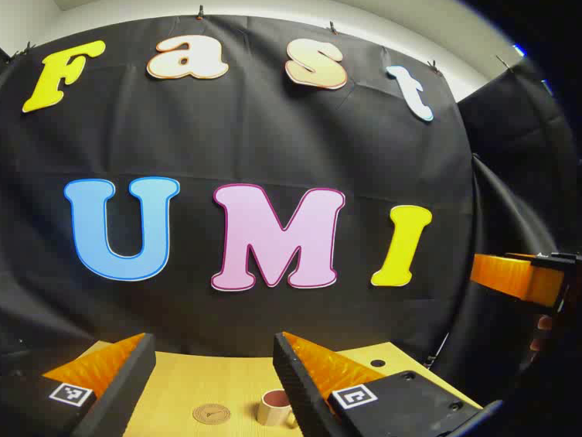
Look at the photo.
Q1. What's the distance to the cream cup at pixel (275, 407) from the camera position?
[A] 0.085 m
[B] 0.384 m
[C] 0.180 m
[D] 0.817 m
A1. B

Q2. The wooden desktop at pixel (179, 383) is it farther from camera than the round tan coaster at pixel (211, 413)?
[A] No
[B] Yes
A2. B

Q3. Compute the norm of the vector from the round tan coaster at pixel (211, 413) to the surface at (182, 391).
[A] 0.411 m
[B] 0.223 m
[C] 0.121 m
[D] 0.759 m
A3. C

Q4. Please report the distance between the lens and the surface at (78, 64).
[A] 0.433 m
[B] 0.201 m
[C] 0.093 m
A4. A

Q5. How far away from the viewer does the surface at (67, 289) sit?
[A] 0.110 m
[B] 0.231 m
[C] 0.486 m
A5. C

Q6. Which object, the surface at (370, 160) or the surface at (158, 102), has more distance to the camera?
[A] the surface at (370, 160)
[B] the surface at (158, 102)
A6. A

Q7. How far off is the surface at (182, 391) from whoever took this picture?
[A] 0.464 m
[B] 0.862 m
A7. A

